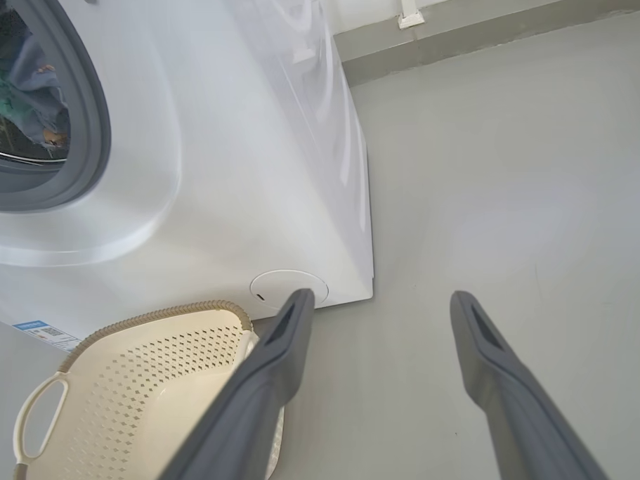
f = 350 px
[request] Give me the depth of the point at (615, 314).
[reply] The depth is 36.6 centimetres.
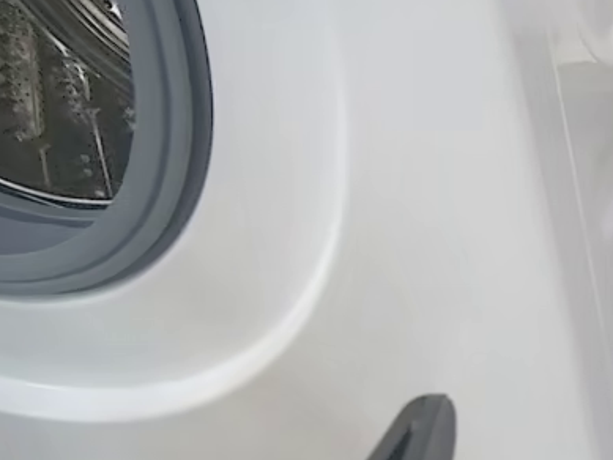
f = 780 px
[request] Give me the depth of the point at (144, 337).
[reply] The depth is 46.7 centimetres.
